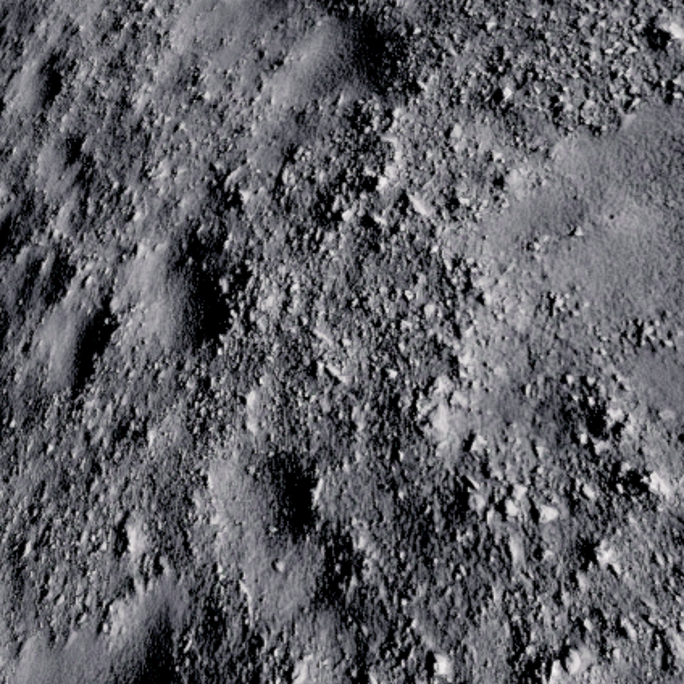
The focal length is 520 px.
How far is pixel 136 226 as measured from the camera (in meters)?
3.97

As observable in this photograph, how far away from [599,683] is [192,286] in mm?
2908

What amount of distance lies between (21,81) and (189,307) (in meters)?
4.70

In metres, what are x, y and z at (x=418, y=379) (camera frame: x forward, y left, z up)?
(2.70, -0.38, -0.18)

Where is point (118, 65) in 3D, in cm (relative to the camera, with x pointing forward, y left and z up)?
(496, 234, 291)

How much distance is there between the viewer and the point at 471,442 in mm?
2510

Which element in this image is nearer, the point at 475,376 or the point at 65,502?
the point at 475,376

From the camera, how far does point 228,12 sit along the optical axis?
4.53 m

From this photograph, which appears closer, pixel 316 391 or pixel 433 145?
pixel 316 391

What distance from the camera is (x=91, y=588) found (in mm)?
2998

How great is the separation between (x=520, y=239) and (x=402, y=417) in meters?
1.11

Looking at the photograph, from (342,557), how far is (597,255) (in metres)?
1.88

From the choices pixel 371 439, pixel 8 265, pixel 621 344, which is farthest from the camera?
pixel 8 265

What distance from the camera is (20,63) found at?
233 inches

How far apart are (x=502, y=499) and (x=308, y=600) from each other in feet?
3.32

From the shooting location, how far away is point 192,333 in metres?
3.36

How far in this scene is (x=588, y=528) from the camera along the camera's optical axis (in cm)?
225

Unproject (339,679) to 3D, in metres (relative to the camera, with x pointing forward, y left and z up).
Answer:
(2.39, 0.03, -1.44)

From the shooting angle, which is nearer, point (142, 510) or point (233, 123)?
point (142, 510)

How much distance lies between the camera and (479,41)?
3.29m

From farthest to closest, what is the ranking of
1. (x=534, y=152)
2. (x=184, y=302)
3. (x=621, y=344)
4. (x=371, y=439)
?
(x=184, y=302) > (x=534, y=152) > (x=371, y=439) > (x=621, y=344)

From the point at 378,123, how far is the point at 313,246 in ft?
3.18

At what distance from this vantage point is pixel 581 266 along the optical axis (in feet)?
8.49
